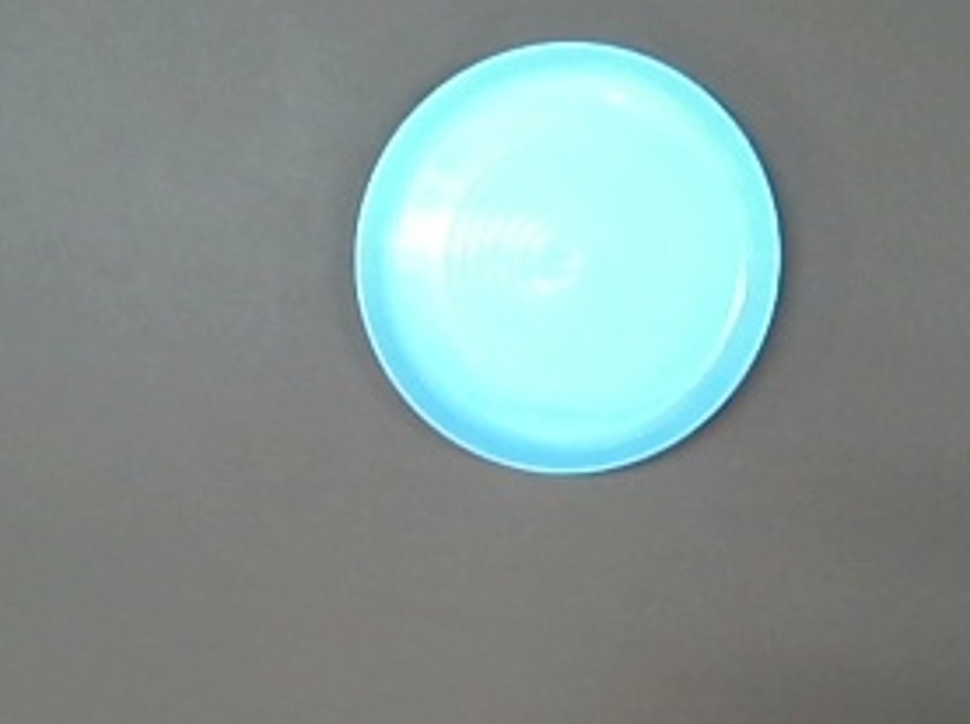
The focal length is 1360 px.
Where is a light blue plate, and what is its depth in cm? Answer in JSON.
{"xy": [569, 253], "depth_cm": 60.3}
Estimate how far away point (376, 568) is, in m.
0.639
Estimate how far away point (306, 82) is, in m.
0.611
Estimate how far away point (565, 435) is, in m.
0.613
